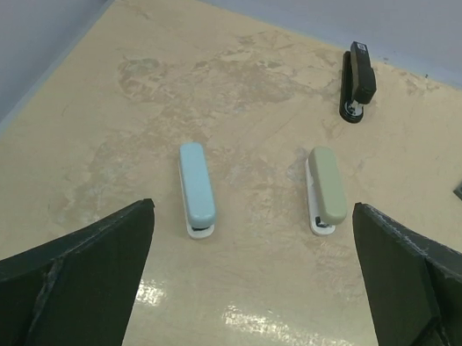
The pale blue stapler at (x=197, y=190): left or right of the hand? left
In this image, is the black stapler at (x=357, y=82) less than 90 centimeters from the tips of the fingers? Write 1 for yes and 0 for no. 1
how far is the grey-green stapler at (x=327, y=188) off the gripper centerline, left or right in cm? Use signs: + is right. 7.2
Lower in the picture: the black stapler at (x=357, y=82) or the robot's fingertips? the robot's fingertips
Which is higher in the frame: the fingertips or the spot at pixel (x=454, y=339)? the fingertips
